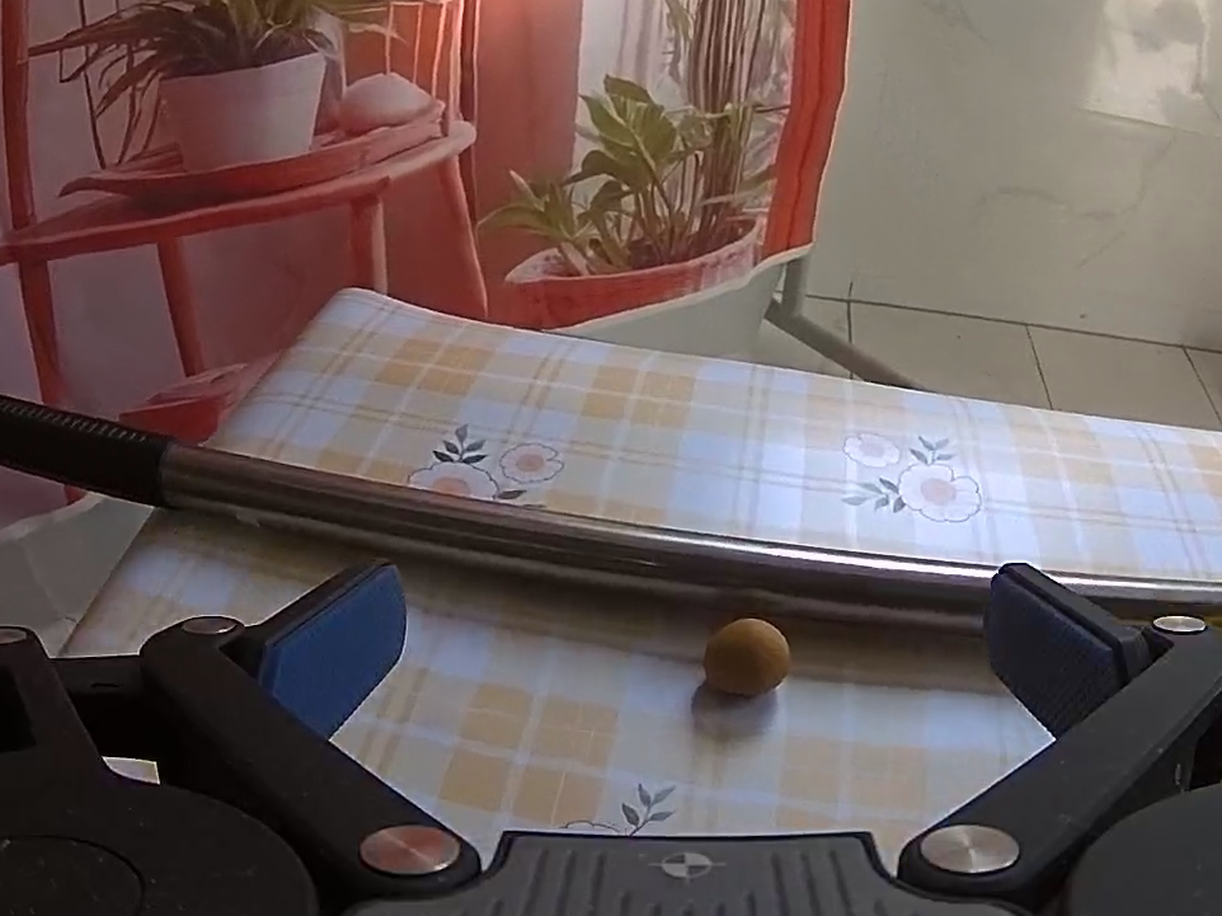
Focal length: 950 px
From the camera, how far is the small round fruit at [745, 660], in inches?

12.2

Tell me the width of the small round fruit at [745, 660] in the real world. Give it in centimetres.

2.9

